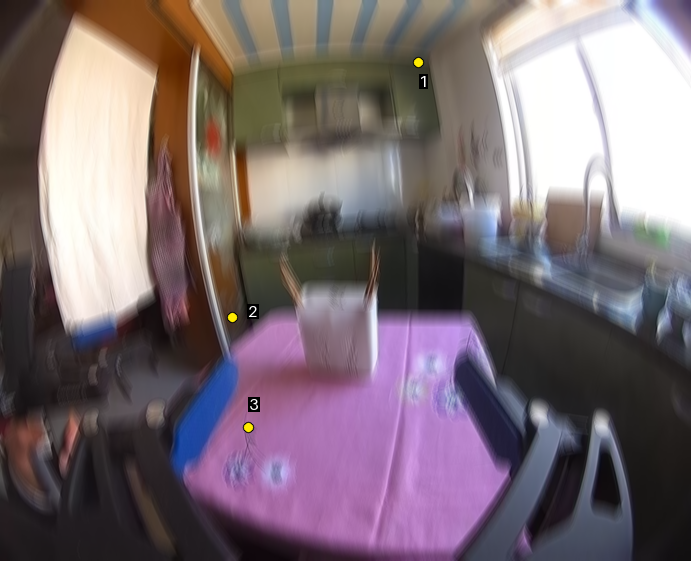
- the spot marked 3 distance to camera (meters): 0.37
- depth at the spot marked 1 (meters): 1.69
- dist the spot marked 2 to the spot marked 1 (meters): 2.64
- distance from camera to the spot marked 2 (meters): 1.71
